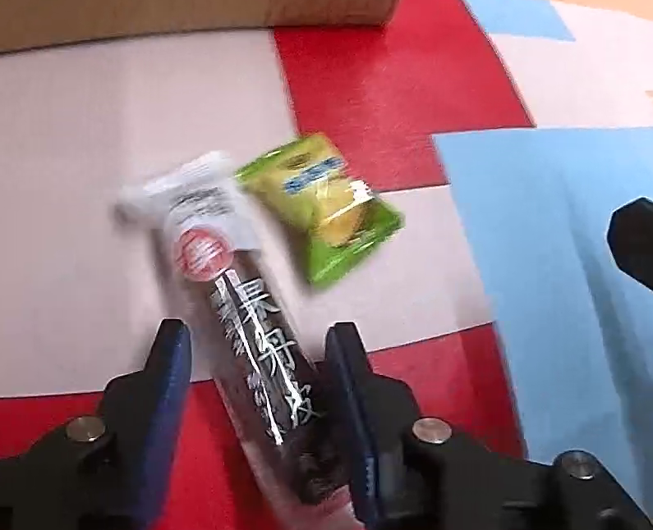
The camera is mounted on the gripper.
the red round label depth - 5 inches
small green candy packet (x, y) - (321, 206)
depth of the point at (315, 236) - 5 inches
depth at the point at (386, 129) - 6 inches
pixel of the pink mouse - Pink mouse not found
